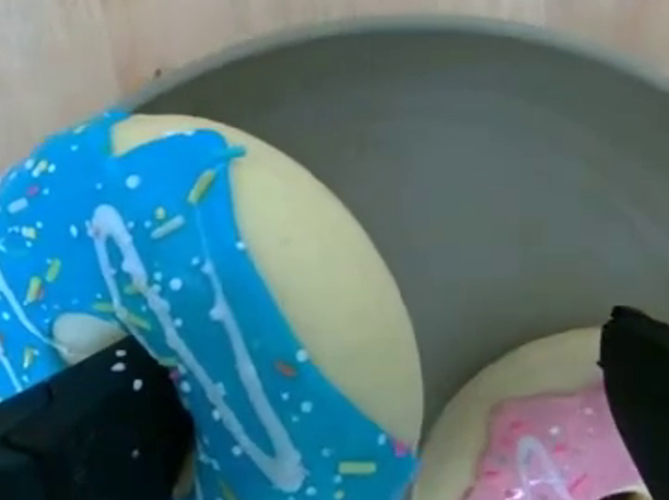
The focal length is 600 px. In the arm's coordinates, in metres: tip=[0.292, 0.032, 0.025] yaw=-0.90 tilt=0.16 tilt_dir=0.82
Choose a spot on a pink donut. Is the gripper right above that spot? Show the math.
Pink donut: pixel (536, 456)
Where the gripper would land: (400, 327)
Error right in the image ~ 0.030 m
Error up in the image ~ -0.033 m
Image right, in the arm's axes = (cos(yaw), sin(yaw)) = (cos(-0.90), sin(-0.90)) = (0.622, -0.783)
Image up, in the arm's axes = (-sin(yaw), cos(yaw)) = (0.783, 0.622)
Move = error right * image right + error up * image up = 0.030 * (0.622, -0.783) + (-0.033) * (0.783, 0.622) = (-0.007, -0.044) m
Goal = tip + move = (0.292, 0.032) + (-0.007, -0.044) = (0.285, -0.012) m
Distance to move = sqrt((-0.007)**2 + (-0.044)**2) = 0.045 m
Lined up (within 0.02 m)? 0.045 >= 0.02, so no
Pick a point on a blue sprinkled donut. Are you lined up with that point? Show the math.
Blue sprinkled donut: pixel (212, 317)
Where the gripper would land: (400, 327)
Error right in the image ~ -0.028 m
Error up in the image ~ 0.011 m
Image right, in the arm's axes = (cos(yaw), sin(yaw)) = (cos(-0.90), sin(-0.90)) = (0.622, -0.783)
Image up, in the arm's axes = (-sin(yaw), cos(yaw)) = (0.783, 0.622)
Move = error right * image right + error up * image up = -0.028 * (0.622, -0.783) + 0.011 * (0.783, 0.622) = (-0.009, 0.029) m
Goal = tip + move = (0.292, 0.032) + (-0.009, 0.029) = (0.283, 0.061) m
Distance to move = sqrt((-0.009)**2 + 0.029**2) = 0.030 m
Lined up (within 0.02 m)? 0.030 >= 0.02, so no
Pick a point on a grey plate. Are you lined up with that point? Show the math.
Grey plate: pixel (527, 132)
Where the gripper would land: (400, 327)
Error right in the image ~ 0.028 m
Error up in the image ~ 0.034 m
Image right, in the arm's axes = (cos(yaw), sin(yaw)) = (cos(-0.90), sin(-0.90)) = (0.622, -0.783)
Image up, in the arm's axes = (-sin(yaw), cos(yaw)) = (0.783, 0.622)
Move = error right * image right + error up * image up = 0.028 * (0.622, -0.783) + 0.034 * (0.783, 0.622) = (0.044, -0.001) m
Goal = tip + move = (0.292, 0.032) + (0.044, -0.001) = (0.336, 0.031) m
Distance to move = sqrt(0.044**2 + (-0.001)**2) = 0.044 m
Lined up (within 0.02 m)? 0.044 >= 0.02, so no
